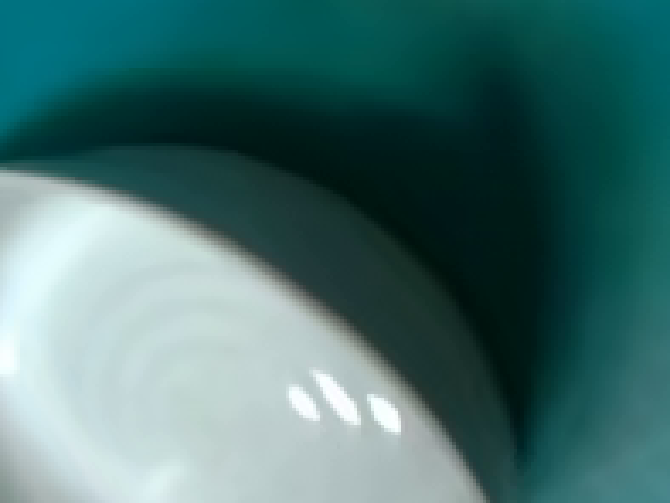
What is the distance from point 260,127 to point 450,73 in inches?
1.23

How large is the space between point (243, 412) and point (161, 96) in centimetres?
5.4

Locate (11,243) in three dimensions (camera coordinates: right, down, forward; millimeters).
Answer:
(-49, -1, 176)

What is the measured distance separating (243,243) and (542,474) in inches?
3.01

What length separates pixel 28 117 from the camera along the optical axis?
7.21 inches

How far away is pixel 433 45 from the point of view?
0.155 meters

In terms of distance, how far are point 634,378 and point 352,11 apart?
0.224 ft

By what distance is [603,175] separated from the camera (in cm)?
15.2

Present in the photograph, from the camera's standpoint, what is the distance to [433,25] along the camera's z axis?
15.3 centimetres

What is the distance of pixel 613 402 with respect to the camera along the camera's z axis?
0.542 feet

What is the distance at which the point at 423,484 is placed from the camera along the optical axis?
179 millimetres

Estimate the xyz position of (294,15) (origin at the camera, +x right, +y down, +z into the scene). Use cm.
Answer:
(-0.5, -3.4, 16.0)

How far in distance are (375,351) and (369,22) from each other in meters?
0.057

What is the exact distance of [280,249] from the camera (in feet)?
0.426

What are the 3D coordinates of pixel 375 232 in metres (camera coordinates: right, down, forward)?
(0.006, -0.003, 0.157)

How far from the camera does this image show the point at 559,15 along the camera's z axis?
5.77 inches

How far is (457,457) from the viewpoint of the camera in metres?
0.119
